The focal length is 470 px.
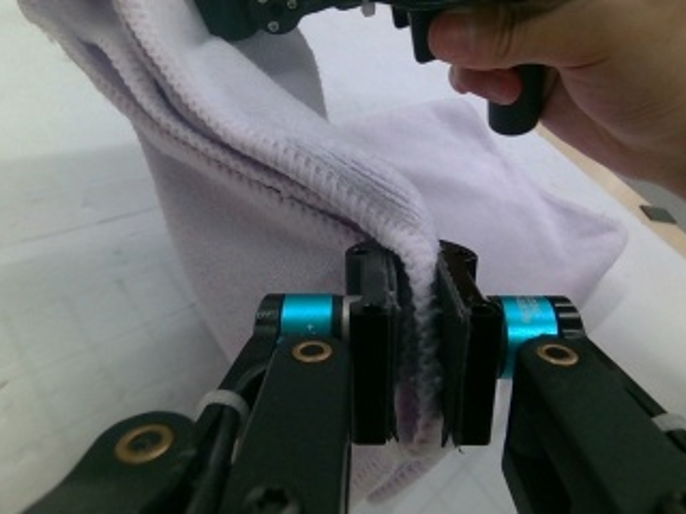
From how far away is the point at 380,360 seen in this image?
7.7 cm

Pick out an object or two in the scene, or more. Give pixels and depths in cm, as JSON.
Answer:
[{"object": "hem", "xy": [419, 322], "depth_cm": 9.0}]

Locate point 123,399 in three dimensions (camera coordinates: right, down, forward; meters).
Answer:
(-0.077, 0.050, 0.166)

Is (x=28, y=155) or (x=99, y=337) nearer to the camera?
(x=99, y=337)

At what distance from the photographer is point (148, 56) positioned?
0.11 meters

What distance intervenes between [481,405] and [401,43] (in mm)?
474

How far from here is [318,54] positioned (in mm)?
391

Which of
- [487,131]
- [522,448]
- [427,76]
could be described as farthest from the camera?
[427,76]

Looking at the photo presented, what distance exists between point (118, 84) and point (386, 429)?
0.346 ft

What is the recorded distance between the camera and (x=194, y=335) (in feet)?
0.62

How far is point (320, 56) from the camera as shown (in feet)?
1.28

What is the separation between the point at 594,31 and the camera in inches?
5.81

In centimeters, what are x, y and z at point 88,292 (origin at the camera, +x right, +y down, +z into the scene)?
(-10.0, 1.4, 18.7)

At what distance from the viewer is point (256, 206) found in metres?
0.12

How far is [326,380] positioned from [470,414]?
29 mm

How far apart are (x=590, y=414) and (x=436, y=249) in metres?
0.05

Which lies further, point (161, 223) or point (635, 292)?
point (635, 292)

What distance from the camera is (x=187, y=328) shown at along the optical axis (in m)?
0.19
